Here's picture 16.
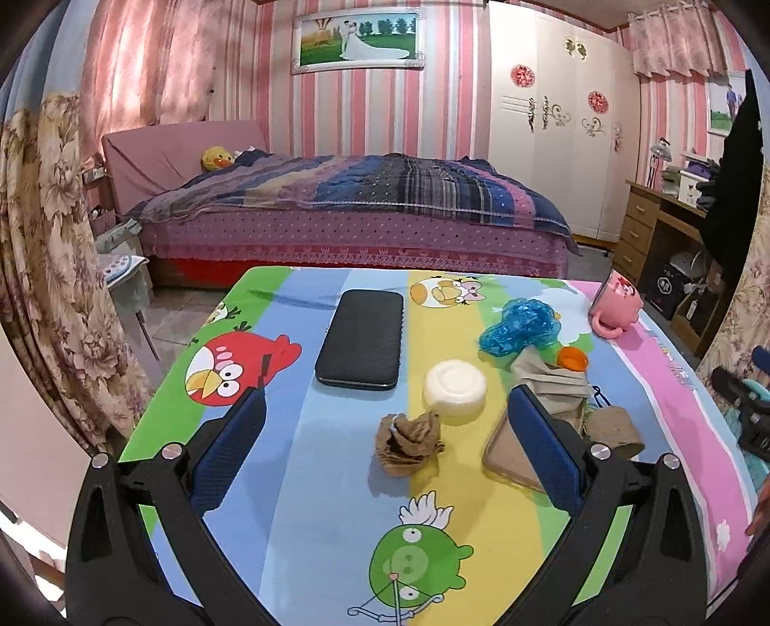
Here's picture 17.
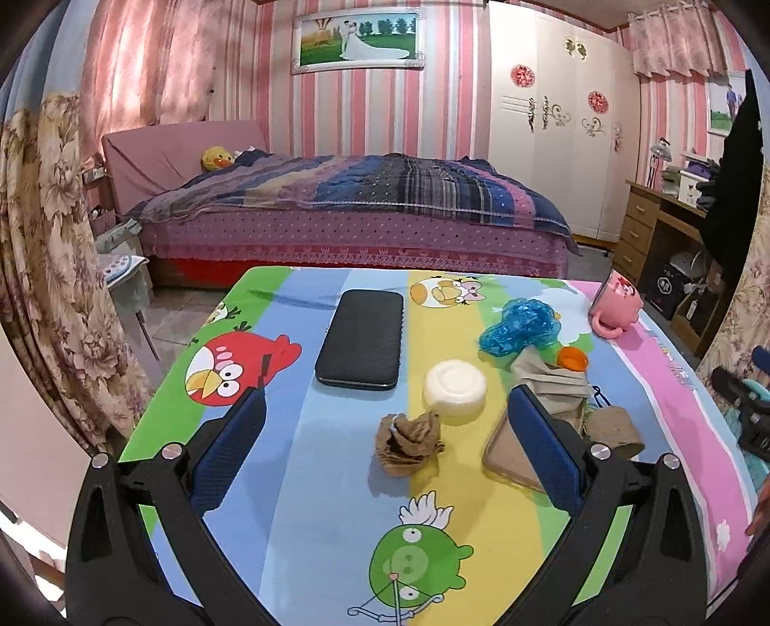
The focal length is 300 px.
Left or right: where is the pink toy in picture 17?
right
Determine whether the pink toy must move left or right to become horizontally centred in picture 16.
left
